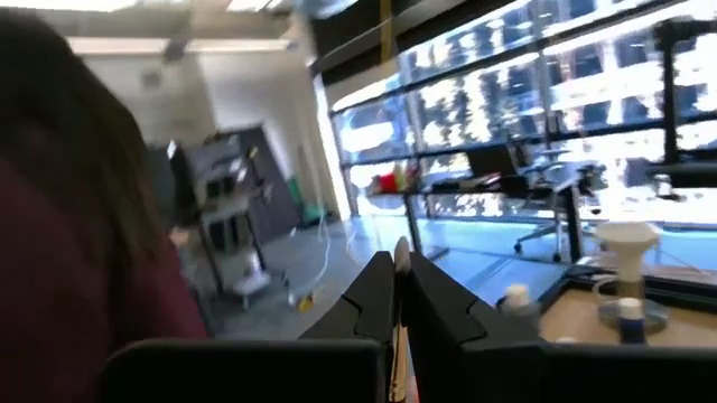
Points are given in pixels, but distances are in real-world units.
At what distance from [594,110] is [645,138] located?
0.418 m

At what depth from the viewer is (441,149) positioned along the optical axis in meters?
3.982

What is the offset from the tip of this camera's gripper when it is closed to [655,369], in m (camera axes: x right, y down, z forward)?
(0.019, -0.003, -0.074)

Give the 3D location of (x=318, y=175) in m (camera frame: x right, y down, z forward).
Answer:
(-0.588, -0.407, 4.953)

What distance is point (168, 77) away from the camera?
12.481 ft

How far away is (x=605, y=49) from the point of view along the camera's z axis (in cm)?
273.5

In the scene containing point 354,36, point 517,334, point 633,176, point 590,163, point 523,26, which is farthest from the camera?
point 354,36

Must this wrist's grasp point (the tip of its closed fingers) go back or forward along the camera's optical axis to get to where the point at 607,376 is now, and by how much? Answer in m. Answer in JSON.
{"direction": "back", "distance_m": 0.074}

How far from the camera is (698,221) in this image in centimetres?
257.9

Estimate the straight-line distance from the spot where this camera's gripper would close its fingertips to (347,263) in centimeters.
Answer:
352.4

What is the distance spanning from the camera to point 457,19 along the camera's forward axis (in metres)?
3.432

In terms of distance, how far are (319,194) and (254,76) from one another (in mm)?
1690

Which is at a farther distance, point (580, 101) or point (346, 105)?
point (346, 105)

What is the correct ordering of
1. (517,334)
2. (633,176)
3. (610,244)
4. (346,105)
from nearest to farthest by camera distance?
(517,334) < (610,244) < (633,176) < (346,105)

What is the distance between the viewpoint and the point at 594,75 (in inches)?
111.28

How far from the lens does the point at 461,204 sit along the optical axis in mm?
3996

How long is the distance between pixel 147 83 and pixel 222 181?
158.9cm

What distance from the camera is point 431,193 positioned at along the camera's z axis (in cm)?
246.5

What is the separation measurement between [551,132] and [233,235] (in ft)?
9.774

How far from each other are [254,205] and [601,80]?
310.9 cm

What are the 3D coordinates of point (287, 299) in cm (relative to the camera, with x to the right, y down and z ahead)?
(-63.1, 80.0, 306.9)

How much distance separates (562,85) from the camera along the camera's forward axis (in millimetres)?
3002

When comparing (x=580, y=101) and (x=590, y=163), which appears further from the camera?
(x=580, y=101)

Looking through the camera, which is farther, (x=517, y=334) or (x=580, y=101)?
(x=580, y=101)

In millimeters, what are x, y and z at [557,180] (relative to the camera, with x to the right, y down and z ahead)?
(1039, -129, 1918)

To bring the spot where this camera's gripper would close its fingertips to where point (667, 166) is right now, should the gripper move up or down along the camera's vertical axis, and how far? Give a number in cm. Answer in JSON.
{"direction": "up", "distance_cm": 12.8}

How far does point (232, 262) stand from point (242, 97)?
2.033 meters
